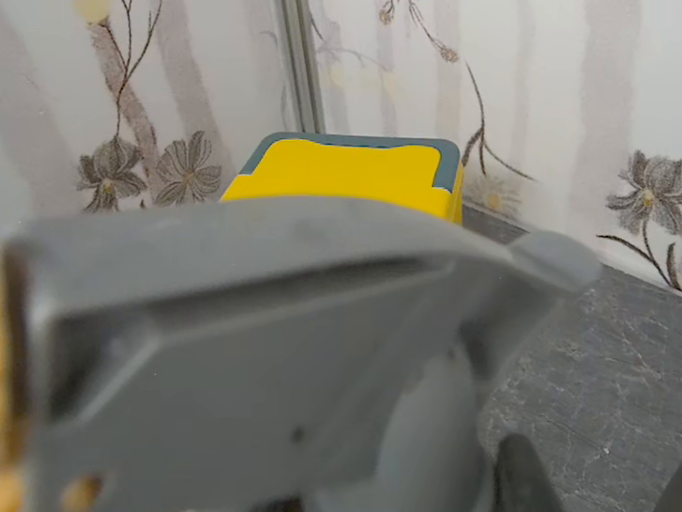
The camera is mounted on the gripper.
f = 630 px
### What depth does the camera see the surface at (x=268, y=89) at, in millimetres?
882 mm

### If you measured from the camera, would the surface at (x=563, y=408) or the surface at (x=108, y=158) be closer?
The surface at (x=563, y=408)

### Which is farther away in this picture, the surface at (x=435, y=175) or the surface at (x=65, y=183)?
The surface at (x=65, y=183)

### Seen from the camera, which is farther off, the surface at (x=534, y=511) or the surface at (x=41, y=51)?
The surface at (x=41, y=51)

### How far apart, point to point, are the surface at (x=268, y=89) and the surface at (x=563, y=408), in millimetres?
546 mm

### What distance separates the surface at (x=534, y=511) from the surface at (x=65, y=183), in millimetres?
738 mm

